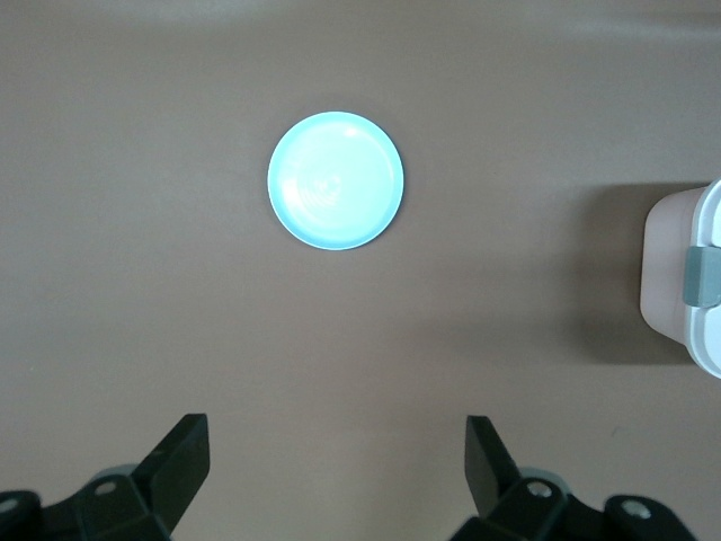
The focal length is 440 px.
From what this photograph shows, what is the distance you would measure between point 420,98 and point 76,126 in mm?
486

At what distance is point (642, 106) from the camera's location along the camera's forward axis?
58.6 centimetres

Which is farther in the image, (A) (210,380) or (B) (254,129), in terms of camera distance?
(A) (210,380)

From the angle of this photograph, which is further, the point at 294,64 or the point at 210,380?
the point at 210,380

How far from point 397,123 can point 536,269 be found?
0.930 ft

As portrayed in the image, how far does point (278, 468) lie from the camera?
2.180ft

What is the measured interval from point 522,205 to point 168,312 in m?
0.531

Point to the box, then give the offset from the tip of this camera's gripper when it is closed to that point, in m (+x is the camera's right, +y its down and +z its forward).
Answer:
(686, 283), offset (0.362, -0.053, 0.307)

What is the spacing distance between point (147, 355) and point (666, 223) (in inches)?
28.92

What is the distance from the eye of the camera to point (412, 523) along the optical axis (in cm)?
66.9

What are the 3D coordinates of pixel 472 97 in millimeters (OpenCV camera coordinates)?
(148, -242, 592)

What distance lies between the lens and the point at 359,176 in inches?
23.75

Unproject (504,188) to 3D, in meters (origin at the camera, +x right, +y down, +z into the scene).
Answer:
(0.194, -0.120, 0.605)

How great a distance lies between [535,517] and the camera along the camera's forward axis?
0.095 metres

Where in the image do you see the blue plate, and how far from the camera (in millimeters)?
(336, 182), 605 millimeters

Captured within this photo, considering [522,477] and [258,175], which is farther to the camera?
[258,175]

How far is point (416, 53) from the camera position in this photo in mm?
587

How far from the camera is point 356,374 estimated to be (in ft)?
2.108

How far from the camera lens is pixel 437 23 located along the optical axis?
582 millimetres
